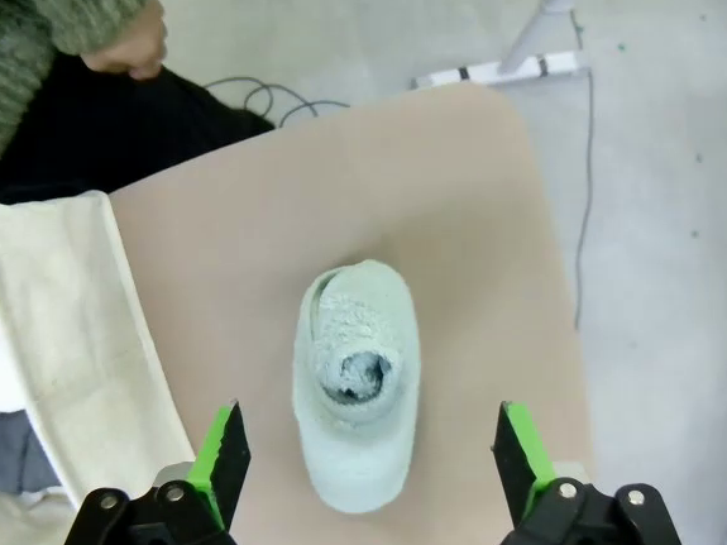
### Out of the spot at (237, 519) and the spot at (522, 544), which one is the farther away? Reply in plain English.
The spot at (237, 519) lies farther out.

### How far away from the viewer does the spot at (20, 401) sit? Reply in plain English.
It's about 28.0 cm away.

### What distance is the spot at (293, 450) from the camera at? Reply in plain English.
Around 34.1 cm.

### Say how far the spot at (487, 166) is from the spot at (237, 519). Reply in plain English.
Just about 35.6 cm.

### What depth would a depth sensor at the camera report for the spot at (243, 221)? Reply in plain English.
I'd estimate 32.6 cm.

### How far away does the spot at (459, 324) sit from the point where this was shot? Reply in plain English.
Roughly 32.3 cm.

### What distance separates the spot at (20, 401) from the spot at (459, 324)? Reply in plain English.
It comes to 34.9 cm.

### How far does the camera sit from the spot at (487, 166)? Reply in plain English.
Approximately 31.1 cm.

